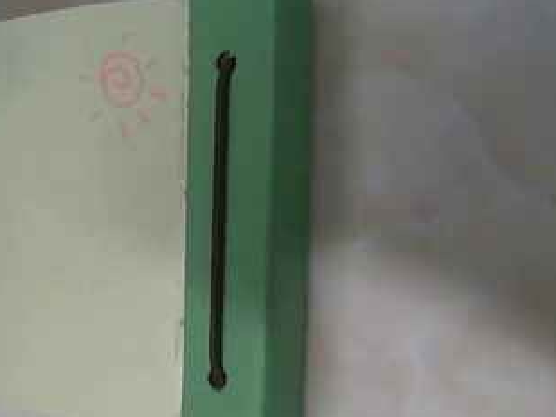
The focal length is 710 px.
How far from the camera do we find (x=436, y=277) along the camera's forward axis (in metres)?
0.130

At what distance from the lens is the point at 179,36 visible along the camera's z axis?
0.135 meters

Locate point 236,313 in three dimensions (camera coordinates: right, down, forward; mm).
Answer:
(-8, 19, 130)

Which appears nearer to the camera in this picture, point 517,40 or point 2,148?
point 517,40

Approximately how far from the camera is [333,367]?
0.458 feet

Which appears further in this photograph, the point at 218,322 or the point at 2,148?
the point at 2,148

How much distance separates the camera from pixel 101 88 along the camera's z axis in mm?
145

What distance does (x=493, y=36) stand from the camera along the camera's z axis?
126mm

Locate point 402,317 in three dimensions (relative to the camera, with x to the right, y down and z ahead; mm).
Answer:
(23, 20, 133)

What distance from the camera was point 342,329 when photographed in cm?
13.9

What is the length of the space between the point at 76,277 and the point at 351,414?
2.53 inches

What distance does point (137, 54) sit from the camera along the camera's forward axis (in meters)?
0.140

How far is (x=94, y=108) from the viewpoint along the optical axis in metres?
0.146

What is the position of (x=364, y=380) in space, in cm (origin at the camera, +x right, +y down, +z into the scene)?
(1.6, 3.3, 13.7)

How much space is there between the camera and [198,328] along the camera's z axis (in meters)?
0.133

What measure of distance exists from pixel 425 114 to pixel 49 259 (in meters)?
0.085

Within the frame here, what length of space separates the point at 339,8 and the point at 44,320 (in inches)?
3.59

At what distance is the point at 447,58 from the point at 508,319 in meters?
0.047

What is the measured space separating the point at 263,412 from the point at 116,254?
0.044 meters

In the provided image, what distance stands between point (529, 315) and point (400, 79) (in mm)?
47
